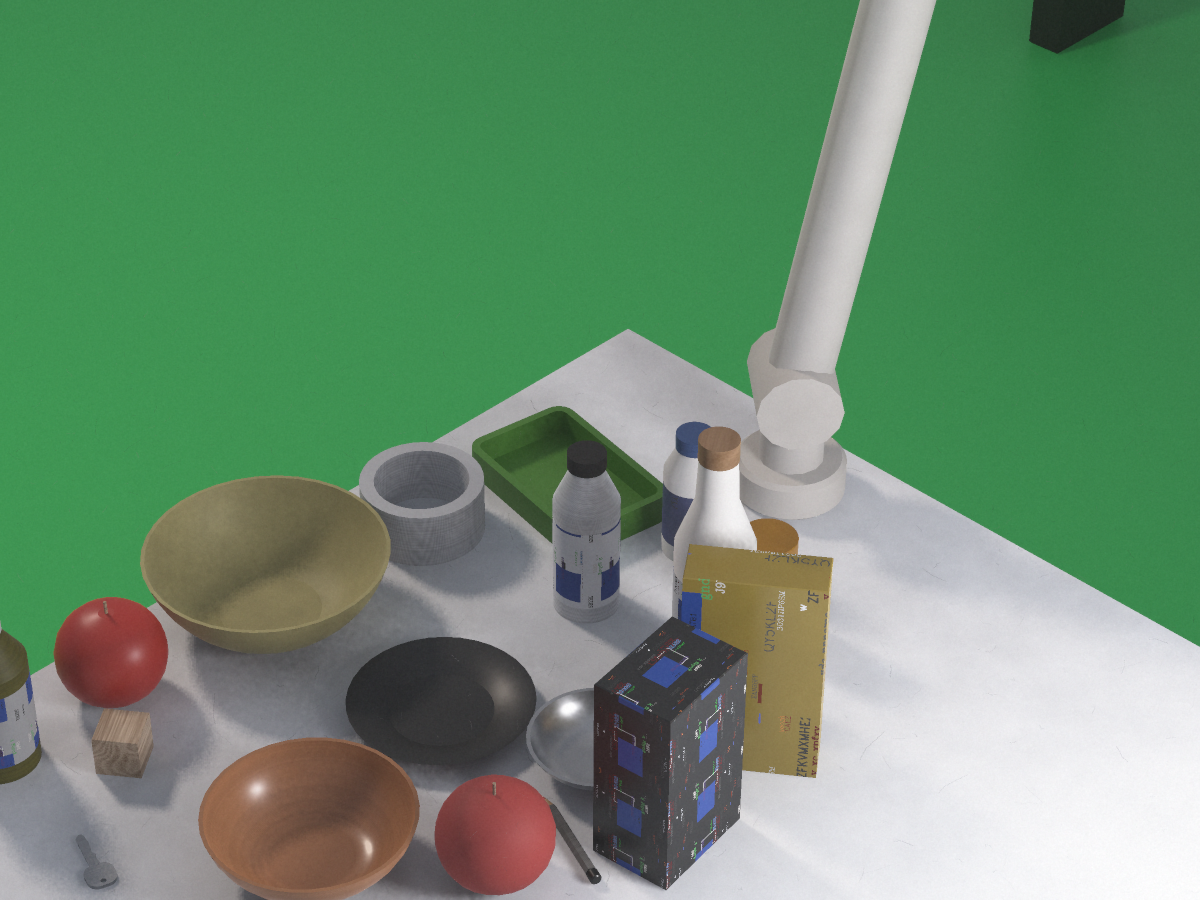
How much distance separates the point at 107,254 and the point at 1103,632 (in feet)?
7.456

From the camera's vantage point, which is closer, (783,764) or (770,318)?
(783,764)

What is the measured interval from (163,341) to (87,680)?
1928 millimetres

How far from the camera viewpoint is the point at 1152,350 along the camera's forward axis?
12.980 ft

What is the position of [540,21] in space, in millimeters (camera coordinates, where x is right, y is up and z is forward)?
(-98, 706, 4702)

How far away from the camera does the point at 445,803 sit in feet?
6.400

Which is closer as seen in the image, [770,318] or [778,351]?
[778,351]

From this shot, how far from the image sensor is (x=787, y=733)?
2039 millimetres

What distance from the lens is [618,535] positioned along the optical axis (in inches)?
85.29

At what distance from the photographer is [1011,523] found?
3646mm

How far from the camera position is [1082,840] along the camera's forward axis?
201.3 centimetres

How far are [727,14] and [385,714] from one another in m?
2.799

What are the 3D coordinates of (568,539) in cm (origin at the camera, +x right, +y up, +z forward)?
(-2.4, -6.8, 215.2)

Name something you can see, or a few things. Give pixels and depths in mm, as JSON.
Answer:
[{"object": "bottle", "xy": [586, 537], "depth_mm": 2146}]

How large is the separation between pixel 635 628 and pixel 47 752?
45.3 centimetres

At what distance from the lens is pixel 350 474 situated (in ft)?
12.206

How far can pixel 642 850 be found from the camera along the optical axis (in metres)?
1.964

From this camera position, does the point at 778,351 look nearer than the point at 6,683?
No
